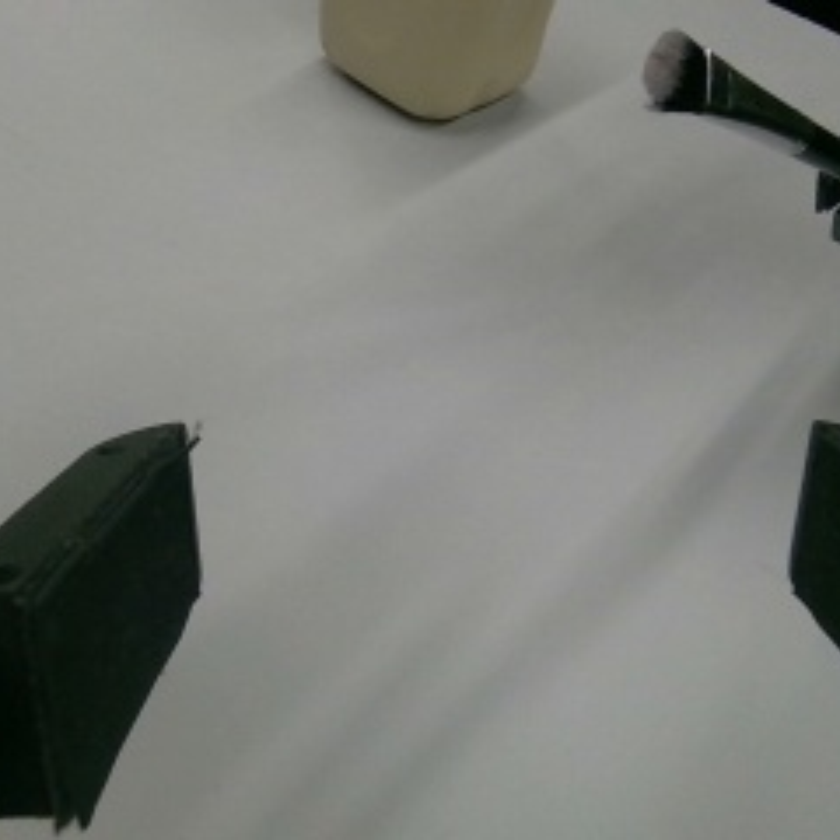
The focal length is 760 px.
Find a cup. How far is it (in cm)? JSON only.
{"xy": [428, 47], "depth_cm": 29.7}
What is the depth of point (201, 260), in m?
0.257
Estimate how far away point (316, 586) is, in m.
0.192
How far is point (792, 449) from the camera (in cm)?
24.4
